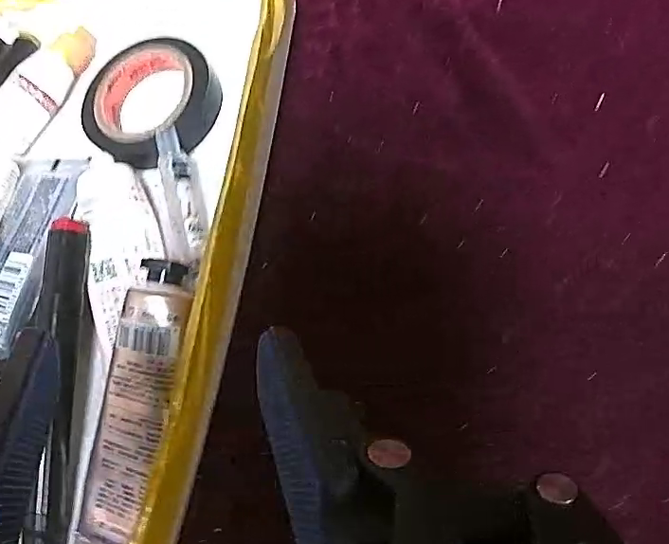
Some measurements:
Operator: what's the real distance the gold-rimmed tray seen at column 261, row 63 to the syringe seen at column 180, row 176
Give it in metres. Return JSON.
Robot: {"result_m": 0.052}
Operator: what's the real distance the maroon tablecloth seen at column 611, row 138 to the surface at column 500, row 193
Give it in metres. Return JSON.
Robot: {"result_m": 0.059}
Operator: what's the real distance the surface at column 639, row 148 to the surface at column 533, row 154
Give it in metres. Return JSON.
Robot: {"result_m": 0.051}
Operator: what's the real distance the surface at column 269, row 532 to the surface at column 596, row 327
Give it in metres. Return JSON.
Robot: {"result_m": 0.138}
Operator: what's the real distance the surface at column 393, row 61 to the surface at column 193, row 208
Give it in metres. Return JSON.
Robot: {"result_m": 0.110}
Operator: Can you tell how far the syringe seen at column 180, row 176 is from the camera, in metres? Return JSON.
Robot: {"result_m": 0.209}
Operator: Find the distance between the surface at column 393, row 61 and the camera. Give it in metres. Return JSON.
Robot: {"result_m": 0.245}
